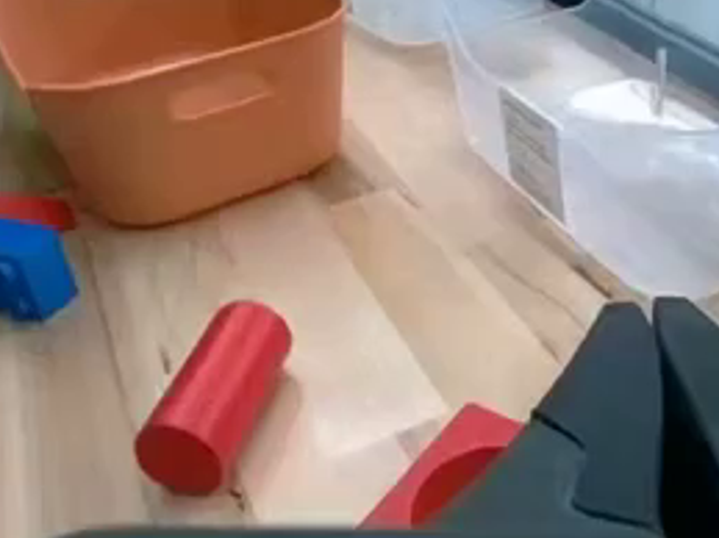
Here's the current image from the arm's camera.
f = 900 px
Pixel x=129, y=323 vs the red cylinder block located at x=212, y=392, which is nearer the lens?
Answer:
Closer: the red cylinder block located at x=212, y=392
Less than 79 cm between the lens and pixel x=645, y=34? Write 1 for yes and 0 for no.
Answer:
1
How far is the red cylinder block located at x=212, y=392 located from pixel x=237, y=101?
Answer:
I get 15.3 cm.
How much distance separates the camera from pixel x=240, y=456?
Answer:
31.3 cm from the camera.
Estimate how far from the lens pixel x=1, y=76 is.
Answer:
Pixel x=1, y=76 sits about 60.3 cm away.
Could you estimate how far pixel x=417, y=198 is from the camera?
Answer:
About 42.6 cm.
